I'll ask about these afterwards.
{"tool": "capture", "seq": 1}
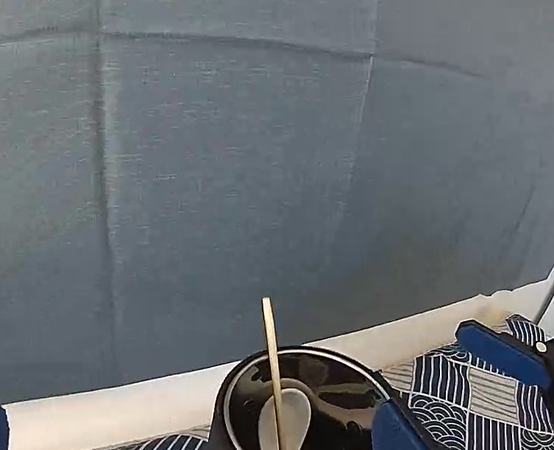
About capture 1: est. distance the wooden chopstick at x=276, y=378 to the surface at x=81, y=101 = 0.201 m.
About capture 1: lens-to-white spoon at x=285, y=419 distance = 0.263 m.
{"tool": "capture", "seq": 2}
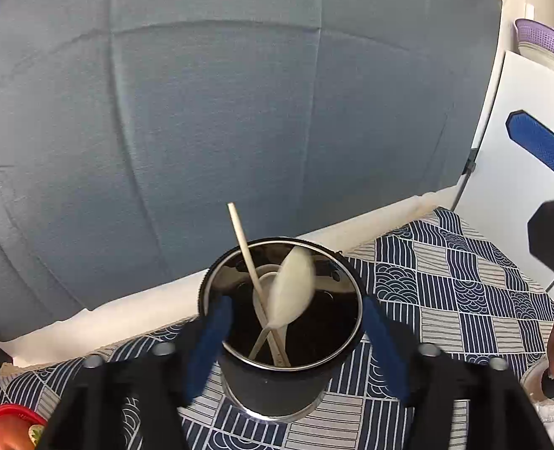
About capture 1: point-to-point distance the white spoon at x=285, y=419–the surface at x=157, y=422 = 0.164 m.
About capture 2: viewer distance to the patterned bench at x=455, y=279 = 0.364 m.
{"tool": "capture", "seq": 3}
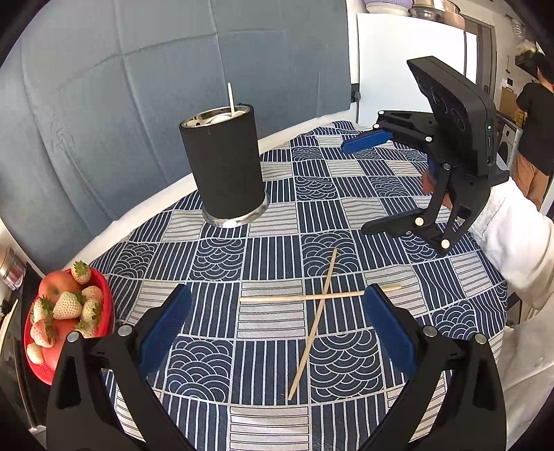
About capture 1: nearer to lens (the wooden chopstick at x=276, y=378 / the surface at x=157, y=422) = The wooden chopstick at x=276, y=378.
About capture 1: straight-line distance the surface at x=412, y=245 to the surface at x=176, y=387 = 0.289 m.
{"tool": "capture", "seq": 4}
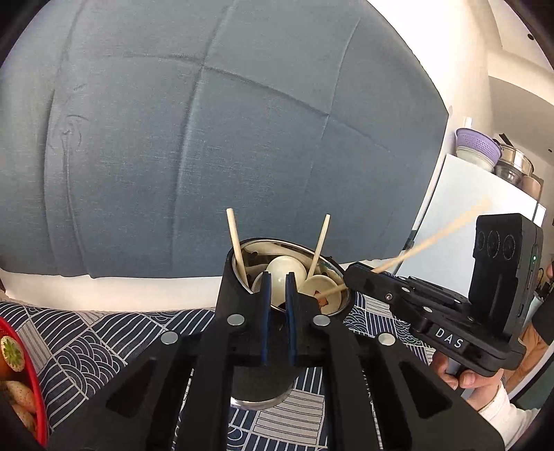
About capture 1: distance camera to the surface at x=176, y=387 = 0.406 m.
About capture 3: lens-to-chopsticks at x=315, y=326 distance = 0.201 m.
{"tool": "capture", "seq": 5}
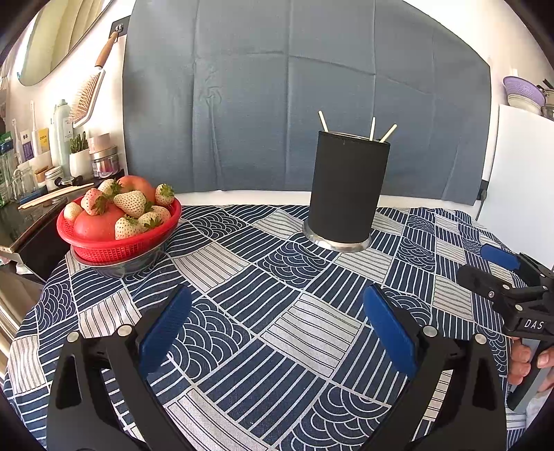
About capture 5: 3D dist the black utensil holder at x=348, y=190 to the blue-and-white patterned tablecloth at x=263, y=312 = 0.182 m.
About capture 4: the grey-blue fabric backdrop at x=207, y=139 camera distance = 0.238 m.
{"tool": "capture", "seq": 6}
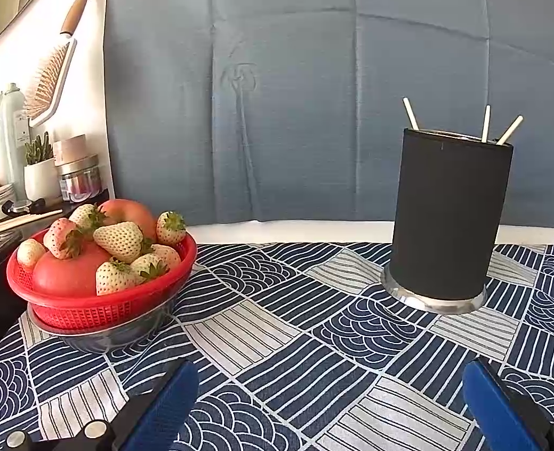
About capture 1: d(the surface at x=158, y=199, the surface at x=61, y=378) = 0.190 m.
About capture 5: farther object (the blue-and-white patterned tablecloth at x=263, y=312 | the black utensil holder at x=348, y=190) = The black utensil holder.
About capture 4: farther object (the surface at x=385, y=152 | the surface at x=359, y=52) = The surface at x=385, y=152.
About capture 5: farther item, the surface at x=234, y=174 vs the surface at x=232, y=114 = The surface at x=234, y=174.
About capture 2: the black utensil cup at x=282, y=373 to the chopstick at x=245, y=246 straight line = 0.090 m.
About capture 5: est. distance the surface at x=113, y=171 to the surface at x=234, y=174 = 0.291 m.
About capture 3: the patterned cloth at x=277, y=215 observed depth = 0.335 m.
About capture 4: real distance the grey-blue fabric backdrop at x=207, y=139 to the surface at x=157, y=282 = 0.229 m.
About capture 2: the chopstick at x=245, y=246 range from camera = 0.178 m.
